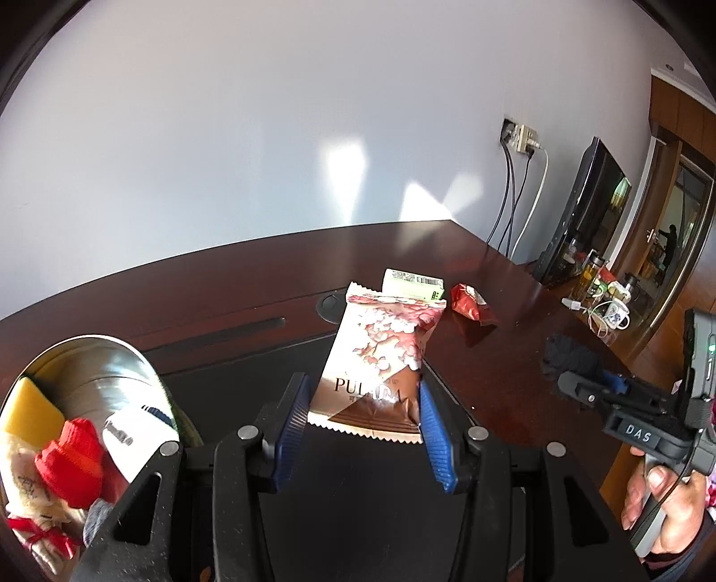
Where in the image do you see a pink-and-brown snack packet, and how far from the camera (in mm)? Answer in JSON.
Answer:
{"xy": [381, 358], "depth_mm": 119}

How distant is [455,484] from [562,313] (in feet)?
1.601

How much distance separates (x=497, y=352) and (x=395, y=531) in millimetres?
244

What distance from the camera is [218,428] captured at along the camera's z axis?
0.203 metres

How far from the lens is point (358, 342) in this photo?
4.96 inches

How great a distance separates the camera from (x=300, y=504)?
0.547ft

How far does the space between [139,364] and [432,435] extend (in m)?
0.217

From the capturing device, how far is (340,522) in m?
0.160

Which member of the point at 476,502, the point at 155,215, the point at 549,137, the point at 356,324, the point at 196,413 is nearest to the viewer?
the point at 476,502

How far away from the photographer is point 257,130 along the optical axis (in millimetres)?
341

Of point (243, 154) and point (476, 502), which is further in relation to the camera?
point (243, 154)

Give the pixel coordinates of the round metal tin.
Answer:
(108,363)

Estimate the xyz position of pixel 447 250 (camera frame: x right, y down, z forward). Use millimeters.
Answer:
(174, -117, 518)

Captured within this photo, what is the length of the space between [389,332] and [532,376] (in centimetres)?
26.7

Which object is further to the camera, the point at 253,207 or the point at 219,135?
the point at 253,207

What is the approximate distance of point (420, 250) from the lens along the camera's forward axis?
1.630 feet

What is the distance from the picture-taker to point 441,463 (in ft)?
0.240

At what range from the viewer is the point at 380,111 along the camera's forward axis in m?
0.405

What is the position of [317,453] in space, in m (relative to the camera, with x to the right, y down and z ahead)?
(-0.035, 0.118, 0.202)
